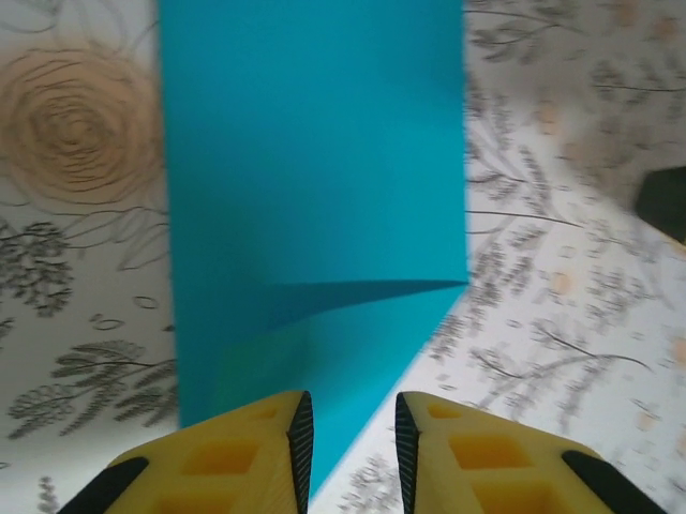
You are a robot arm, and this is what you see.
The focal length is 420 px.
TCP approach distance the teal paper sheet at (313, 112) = 65 millimetres.
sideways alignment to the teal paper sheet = 12 millimetres left.
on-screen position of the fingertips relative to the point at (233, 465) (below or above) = Above.
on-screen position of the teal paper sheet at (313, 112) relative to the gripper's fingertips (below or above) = Above.
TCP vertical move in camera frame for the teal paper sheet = Up.
